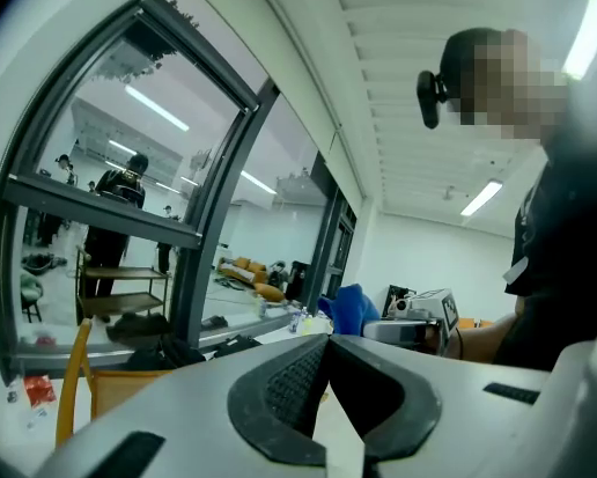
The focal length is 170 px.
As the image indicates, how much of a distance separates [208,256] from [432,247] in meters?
3.892

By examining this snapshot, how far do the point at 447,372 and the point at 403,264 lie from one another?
3770mm

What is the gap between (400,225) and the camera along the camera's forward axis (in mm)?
3408

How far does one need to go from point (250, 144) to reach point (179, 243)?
651 mm

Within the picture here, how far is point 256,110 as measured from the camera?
931 millimetres

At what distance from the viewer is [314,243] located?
7.967ft

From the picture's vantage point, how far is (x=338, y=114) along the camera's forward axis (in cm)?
158.6

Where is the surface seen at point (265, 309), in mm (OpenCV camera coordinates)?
(-369, 757, 1808)

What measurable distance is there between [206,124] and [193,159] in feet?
0.651

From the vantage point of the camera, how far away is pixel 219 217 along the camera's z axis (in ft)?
2.891

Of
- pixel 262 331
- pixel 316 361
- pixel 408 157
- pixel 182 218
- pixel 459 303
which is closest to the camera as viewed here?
pixel 316 361

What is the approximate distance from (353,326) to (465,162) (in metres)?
2.787

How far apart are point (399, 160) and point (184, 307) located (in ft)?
9.712

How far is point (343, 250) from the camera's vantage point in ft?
9.359

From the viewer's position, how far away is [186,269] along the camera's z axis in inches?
34.44

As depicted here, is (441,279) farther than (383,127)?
Yes

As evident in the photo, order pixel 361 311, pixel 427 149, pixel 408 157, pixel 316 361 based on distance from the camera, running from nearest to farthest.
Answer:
1. pixel 316 361
2. pixel 361 311
3. pixel 427 149
4. pixel 408 157

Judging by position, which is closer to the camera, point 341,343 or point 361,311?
point 341,343

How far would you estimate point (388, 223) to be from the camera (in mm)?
3506

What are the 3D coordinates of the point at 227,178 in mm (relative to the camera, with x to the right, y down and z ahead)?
(-374, -313, 880)

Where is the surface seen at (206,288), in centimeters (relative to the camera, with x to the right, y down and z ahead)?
(-48.8, 25.4, 86.3)

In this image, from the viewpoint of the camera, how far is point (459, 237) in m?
2.818

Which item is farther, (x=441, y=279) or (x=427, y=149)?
(x=441, y=279)
